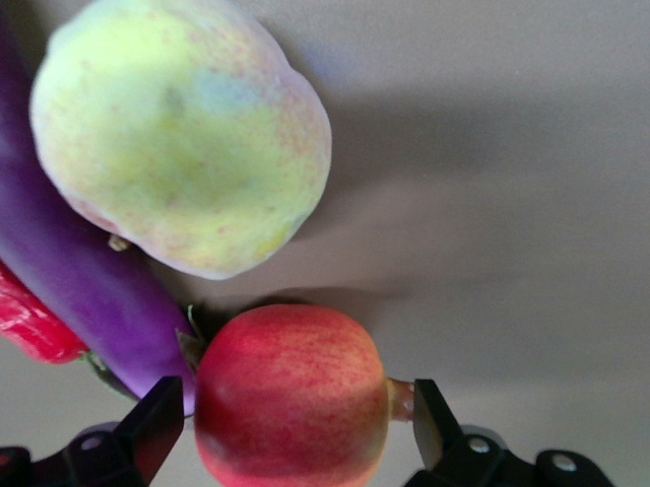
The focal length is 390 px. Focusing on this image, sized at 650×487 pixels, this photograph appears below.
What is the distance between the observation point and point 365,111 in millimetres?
149

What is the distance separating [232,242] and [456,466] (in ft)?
0.260

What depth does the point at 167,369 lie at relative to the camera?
0.159 m

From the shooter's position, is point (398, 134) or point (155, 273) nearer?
point (398, 134)

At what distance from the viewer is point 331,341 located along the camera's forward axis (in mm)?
143

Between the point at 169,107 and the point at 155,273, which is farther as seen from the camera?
the point at 155,273

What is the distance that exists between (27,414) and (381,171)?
0.737ft

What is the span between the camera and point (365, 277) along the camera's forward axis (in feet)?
0.582

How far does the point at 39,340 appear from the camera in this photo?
157 mm

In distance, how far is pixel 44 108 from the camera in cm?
8.7

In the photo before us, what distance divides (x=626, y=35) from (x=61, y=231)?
20.8 centimetres

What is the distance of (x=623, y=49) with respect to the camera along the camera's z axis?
0.461 ft

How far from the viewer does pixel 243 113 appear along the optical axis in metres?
0.086

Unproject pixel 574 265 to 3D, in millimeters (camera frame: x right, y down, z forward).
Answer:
(111, 9, 176)

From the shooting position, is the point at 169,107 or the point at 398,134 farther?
the point at 398,134

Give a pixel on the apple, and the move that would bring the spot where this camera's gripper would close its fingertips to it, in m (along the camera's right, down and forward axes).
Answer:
(293,396), offset (-0.001, -0.010, -0.034)

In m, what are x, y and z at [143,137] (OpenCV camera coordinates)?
(-0.039, -0.023, 0.082)

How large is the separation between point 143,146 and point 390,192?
4.01 inches
